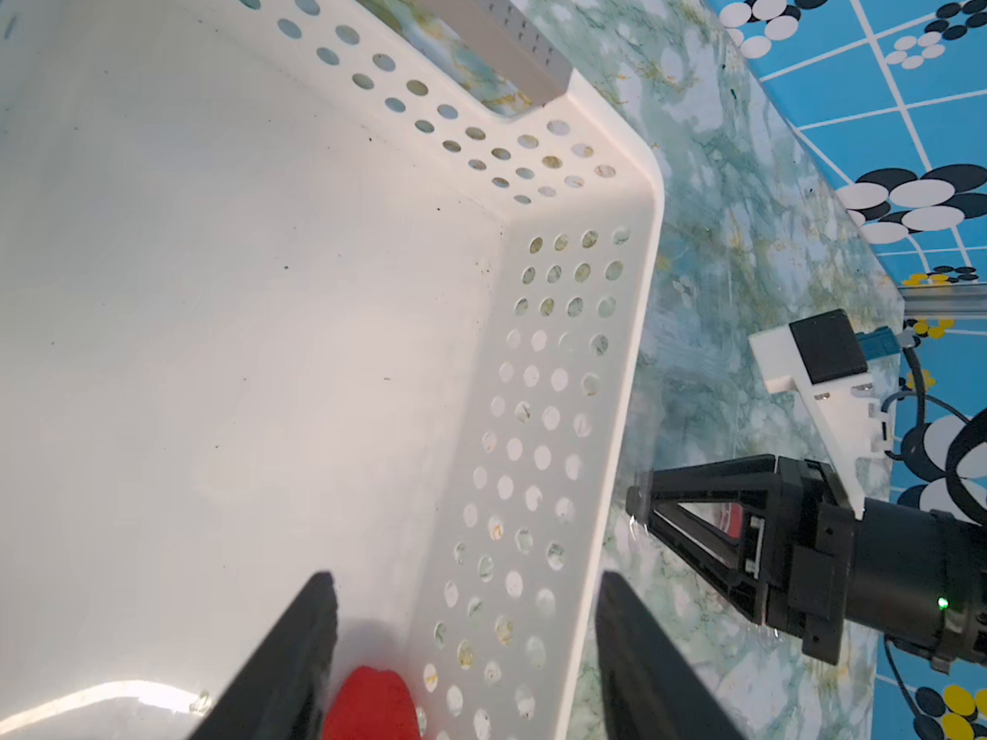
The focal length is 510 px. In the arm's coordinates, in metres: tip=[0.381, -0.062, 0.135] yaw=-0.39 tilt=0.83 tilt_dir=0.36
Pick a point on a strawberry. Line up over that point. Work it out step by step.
Strawberry: at (370, 734)
Where the gripper would land: (246, 471)
Gap right in the picture ~ 0.038 m
Gap up in the picture ~ -0.090 m
Picture right, in the arm's axes = (cos(yaw), sin(yaw)) = (cos(-0.39), sin(-0.39)) = (0.925, -0.380)
Picture up, in the arm's axes = (-sin(yaw), cos(yaw)) = (0.380, 0.925)
Move = gap right * picture right + gap up * picture up = 0.038 * (0.925, -0.380) + (-0.090) * (0.380, 0.925) = (0.001, -0.098) m
New position = tip + move = (0.381, -0.062) + (0.001, -0.098) = (0.382, -0.160) m
Length of the move = sqrt(0.001**2 + (-0.098)**2) = 0.098 m
Lined up already (within 0.02 m)? 0.098 >= 0.02, so no
